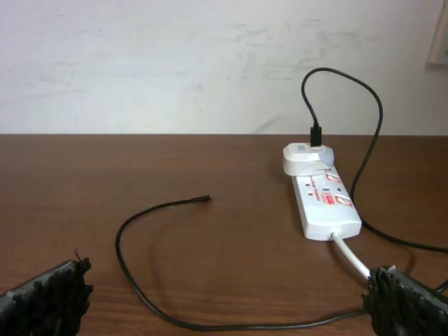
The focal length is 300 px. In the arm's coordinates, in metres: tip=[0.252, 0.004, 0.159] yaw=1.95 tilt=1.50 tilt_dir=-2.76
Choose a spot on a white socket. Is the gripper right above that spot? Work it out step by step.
White socket: at (322, 195)
Going straight down, the gripper lands: below the image
Offset right in the image ~ 0.109 m
Offset up in the image ~ 0.253 m
Image right, in the arm's axes = (cos(yaw), sin(yaw)) = (cos(1.95), sin(1.95)) = (-0.370, 0.929)
Image up, in the arm's axes = (-sin(yaw), cos(yaw)) = (-0.929, -0.370)
Move = offset right * image right + offset up * image up = 0.109 * (-0.370, 0.929) + 0.253 * (-0.929, -0.370) = (-0.275, 0.008) m
Target = tip + move = (0.252, 0.004) + (-0.275, 0.008) = (-0.023, 0.012) m
Length of the move = sqrt((-0.275)**2 + 0.008**2) = 0.275 m
Lined up (within 0.02 m)? 0.275 >= 0.02, so no
